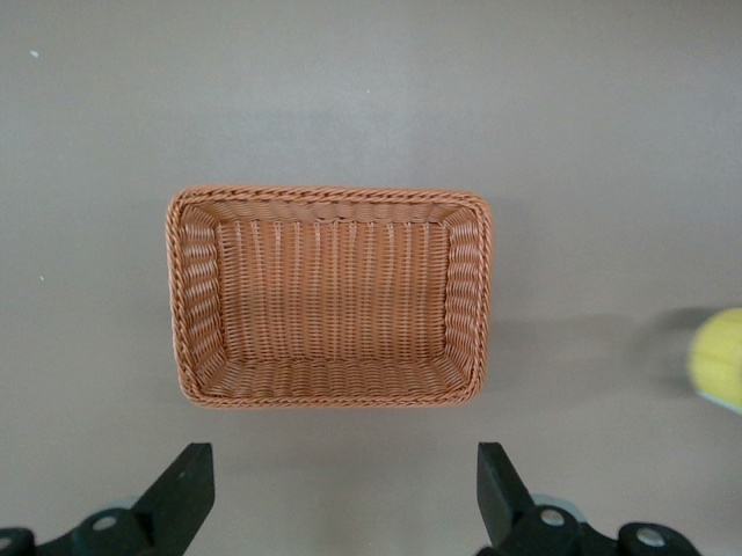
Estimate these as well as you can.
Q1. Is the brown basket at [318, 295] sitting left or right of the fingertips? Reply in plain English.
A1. To center on the brown basket, the arm must translate left.

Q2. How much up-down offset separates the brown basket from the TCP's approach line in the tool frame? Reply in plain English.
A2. From the hand camera's perspective, the brown basket is offset from the gripper centerline by 1.3 centimeters up.

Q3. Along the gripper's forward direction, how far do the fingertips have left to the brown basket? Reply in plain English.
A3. In the gripper's forward direction, the gap from the tips to the brown basket measures 38.0 centimeters.

